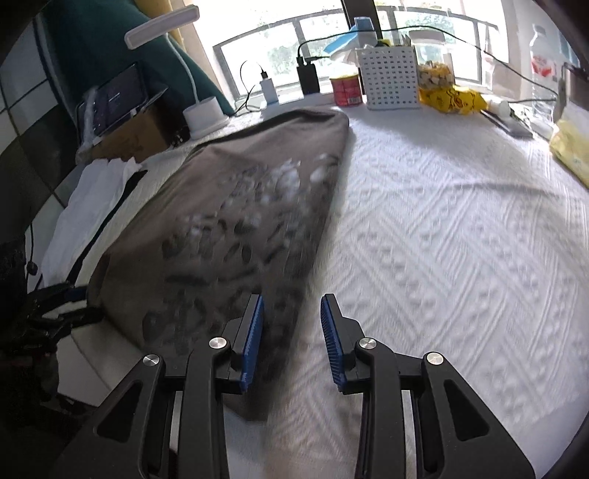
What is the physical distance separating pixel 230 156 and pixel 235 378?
0.263 metres

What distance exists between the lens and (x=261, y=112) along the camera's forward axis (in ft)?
1.350

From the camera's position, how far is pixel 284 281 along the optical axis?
141 millimetres

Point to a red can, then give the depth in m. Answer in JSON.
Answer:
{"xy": [346, 90], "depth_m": 0.337}

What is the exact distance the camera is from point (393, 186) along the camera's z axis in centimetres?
18.9

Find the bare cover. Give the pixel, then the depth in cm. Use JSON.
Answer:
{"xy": [441, 238], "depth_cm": 14.0}

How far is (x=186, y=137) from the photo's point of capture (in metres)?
0.486

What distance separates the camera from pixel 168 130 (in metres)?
0.500

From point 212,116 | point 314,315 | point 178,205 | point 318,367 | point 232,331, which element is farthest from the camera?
point 212,116

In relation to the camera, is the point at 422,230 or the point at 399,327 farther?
the point at 422,230

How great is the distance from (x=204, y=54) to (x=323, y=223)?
7.035ft

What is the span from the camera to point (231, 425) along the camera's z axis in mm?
100

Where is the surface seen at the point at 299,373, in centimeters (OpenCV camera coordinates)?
(0.4, 7.5, 11.4)

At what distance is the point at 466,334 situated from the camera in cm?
9.4

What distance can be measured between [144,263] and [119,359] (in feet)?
0.326

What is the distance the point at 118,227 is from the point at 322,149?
1.139ft

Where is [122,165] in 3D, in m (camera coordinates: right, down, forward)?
(-0.402, -0.177, 0.408)

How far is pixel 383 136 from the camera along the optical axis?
0.254m

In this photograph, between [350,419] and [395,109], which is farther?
[395,109]
